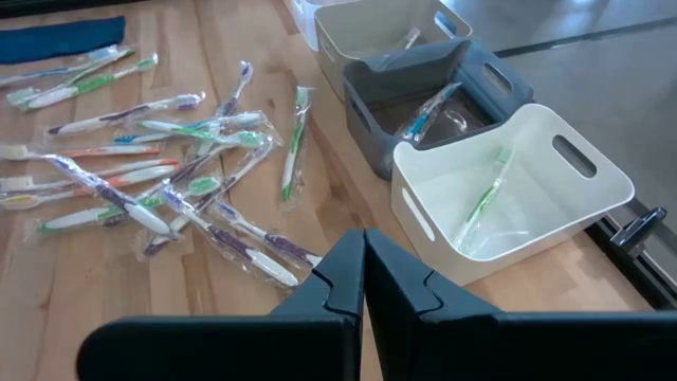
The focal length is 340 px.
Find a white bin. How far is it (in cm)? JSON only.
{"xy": [551, 200], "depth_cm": 38.9}
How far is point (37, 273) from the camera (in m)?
0.332
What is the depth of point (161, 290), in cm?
32.4
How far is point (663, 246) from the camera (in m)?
0.352
